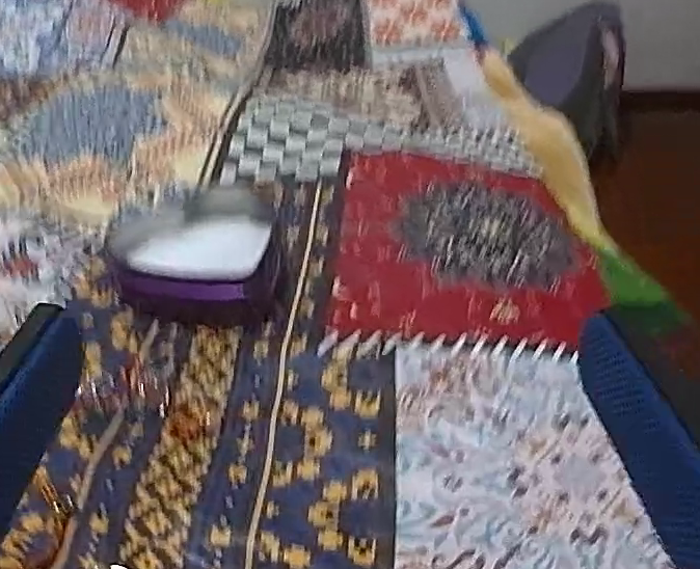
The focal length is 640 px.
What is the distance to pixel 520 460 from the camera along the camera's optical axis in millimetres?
249

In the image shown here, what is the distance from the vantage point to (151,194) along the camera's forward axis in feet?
1.38

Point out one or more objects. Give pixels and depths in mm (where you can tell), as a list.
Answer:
- reddish bangle (32, 554)
- patchwork quilt (479, 451): 255 mm

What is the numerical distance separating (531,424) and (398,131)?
12.21 inches

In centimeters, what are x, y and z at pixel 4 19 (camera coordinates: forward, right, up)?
(65.8, -42.9, 30.8)

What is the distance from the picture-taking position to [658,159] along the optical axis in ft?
5.25

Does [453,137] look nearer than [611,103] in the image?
Yes

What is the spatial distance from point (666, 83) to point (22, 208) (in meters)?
1.88

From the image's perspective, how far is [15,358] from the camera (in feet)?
0.32

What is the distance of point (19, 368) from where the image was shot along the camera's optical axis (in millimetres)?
95

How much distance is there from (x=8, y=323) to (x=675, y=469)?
12.36 inches

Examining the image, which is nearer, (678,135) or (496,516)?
(496,516)

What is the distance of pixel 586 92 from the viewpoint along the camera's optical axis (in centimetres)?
136.4

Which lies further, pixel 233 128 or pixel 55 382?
pixel 233 128

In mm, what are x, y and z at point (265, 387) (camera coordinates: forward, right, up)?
(292, -38, -48)

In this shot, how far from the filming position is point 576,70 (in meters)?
1.36

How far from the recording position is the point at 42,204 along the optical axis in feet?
1.27

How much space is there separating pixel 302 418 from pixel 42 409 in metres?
0.18
